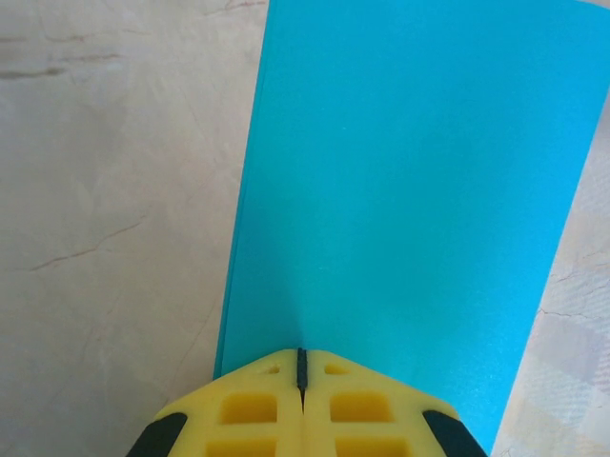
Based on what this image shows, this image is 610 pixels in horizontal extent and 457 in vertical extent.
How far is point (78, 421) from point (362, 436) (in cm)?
5.1

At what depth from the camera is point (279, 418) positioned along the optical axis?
2.41 inches

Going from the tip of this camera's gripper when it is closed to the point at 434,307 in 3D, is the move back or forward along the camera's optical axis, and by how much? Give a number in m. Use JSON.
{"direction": "forward", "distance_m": 0.028}

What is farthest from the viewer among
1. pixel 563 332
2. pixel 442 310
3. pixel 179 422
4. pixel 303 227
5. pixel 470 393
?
pixel 563 332

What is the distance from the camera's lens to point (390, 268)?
10.3 centimetres

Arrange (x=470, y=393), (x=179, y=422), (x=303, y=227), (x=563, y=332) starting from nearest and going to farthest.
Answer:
(x=179, y=422), (x=303, y=227), (x=470, y=393), (x=563, y=332)

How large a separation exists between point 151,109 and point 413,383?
116 mm

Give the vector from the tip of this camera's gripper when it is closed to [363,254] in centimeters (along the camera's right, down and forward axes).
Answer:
(1.6, -2.9, 0.4)

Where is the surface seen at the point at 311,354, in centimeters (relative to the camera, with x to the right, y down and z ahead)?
(0.3, 2.8, 8.5)

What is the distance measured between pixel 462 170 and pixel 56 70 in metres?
0.101

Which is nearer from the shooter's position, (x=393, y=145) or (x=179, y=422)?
(x=179, y=422)

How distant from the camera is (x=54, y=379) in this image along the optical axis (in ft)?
0.207

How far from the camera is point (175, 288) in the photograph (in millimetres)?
71

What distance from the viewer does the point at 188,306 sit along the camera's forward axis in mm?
74

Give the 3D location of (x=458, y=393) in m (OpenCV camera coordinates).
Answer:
(0.065, 0.066, 0.150)

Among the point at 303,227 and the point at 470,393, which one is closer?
the point at 303,227

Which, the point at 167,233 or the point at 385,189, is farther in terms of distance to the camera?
the point at 385,189

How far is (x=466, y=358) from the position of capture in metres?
0.145

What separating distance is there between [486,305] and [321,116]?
107 millimetres

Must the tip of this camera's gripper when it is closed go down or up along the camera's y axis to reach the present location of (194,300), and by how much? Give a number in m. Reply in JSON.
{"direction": "up", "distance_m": 0.021}

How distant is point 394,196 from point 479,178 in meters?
0.038

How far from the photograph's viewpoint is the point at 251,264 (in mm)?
79

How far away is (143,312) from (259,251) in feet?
0.083

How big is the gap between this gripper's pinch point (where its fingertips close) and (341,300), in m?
0.020

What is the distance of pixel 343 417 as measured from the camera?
72 mm

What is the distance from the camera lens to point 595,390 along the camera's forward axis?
283mm

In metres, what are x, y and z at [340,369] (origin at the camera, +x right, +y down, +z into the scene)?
(0.009, 0.029, 0.078)
